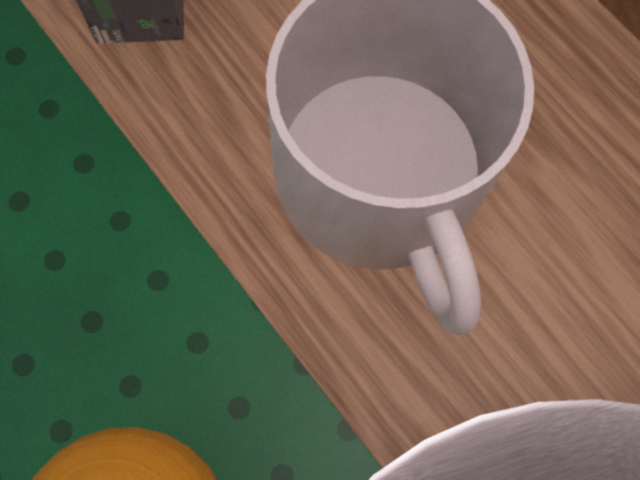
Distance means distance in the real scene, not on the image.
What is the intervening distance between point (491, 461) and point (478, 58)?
0.145 meters

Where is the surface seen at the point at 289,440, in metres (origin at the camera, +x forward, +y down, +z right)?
(0.297, 0.076, -0.012)

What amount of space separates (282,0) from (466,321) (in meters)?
0.174

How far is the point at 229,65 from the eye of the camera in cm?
33.9

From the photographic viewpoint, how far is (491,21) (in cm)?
26.6

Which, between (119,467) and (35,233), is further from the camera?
(35,233)

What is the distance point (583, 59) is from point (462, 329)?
0.152 metres

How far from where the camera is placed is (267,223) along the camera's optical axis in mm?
319

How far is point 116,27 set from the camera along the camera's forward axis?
0.329 meters

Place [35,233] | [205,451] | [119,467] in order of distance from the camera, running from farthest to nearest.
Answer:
[35,233] → [205,451] → [119,467]

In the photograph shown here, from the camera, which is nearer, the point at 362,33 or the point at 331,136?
the point at 362,33

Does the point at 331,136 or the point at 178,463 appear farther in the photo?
the point at 331,136

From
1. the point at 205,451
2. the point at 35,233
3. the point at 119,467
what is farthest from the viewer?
the point at 35,233

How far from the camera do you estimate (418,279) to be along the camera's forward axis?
293 mm

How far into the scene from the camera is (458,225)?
0.252 m

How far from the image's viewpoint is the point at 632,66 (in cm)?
34.3

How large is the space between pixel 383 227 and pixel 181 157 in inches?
4.16

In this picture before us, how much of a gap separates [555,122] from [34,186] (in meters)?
0.219

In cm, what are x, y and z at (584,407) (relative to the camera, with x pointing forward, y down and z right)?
(28.0, 5.9, 9.4)

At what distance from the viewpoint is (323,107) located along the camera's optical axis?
33.0cm

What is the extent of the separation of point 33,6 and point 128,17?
0.176ft

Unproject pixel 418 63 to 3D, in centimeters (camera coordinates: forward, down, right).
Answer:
(31.9, -7.1, 4.0)

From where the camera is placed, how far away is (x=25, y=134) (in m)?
0.331
